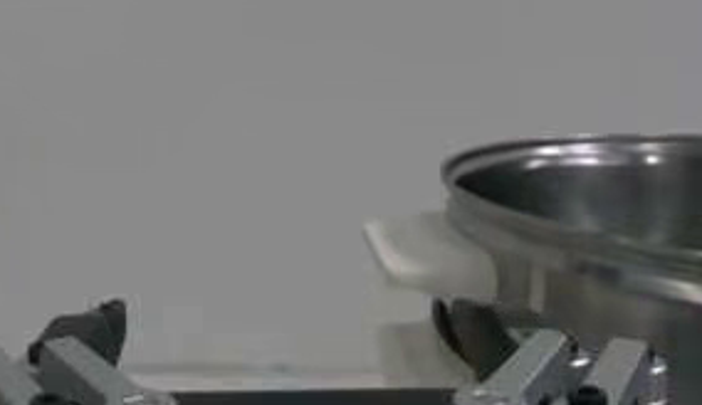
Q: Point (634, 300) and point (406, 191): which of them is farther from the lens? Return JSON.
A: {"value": "point (406, 191)"}
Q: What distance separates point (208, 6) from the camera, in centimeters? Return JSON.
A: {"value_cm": 61.7}
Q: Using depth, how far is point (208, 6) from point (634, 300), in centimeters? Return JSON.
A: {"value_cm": 42.3}
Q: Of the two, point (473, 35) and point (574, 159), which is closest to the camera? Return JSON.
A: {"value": "point (574, 159)"}
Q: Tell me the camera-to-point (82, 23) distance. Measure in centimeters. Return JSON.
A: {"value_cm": 60.9}
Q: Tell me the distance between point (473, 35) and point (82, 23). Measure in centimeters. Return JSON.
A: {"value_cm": 30.8}
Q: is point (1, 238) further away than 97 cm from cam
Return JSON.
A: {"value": false}
